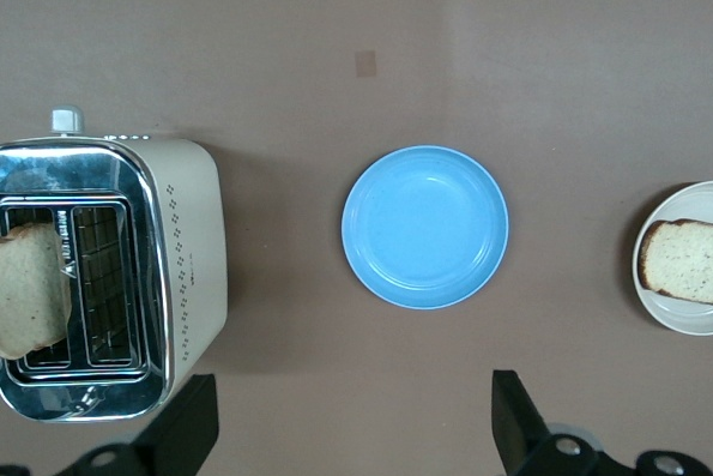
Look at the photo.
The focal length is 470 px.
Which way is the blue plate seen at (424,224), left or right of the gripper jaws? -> right
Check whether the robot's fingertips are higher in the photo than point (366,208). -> no
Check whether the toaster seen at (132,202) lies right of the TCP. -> no
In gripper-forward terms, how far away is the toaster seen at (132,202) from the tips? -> approximately 0.217 m
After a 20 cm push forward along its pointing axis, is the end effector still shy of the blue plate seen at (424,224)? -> yes
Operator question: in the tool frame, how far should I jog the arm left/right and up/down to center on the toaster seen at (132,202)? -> left: 0.198 m / up: 0.047 m
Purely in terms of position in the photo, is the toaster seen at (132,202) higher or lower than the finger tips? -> higher
